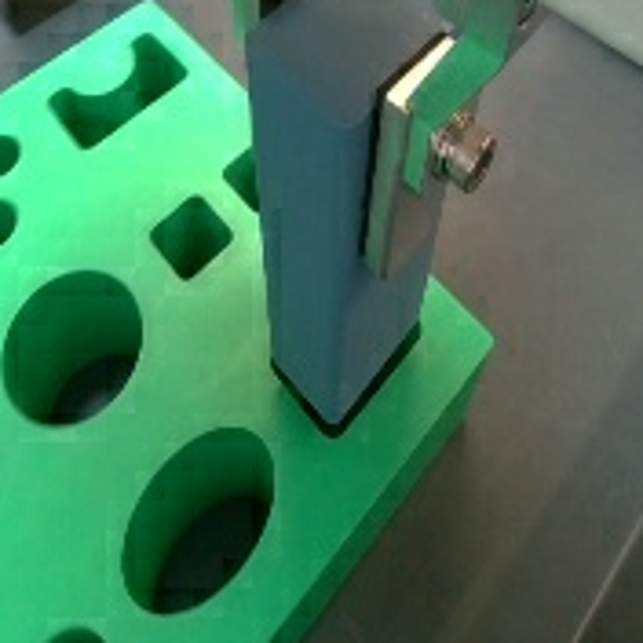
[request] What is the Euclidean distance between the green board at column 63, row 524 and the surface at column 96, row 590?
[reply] 2.1 centimeters
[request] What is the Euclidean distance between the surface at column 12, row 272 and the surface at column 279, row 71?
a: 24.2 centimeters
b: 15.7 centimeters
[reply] b
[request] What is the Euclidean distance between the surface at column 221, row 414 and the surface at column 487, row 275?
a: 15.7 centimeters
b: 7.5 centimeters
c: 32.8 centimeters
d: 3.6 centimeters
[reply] a
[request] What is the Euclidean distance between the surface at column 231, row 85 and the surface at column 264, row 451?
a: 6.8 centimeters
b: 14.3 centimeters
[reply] b
